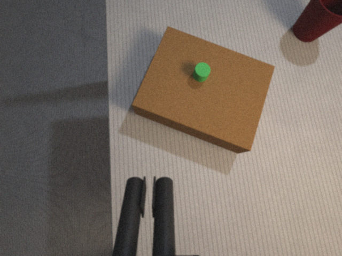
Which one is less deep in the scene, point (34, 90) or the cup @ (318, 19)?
The cup @ (318, 19) sits closer.

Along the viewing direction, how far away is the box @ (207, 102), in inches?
That's 13.4 in.

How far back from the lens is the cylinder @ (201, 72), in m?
The cylinder @ (201, 72) sits about 0.327 m away.

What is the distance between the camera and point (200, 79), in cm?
It's roughly 33.5 cm from the lens.

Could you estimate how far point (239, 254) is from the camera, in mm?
Depth: 342 mm.

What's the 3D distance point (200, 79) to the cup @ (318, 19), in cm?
Roughly 27.3 cm in a straight line.

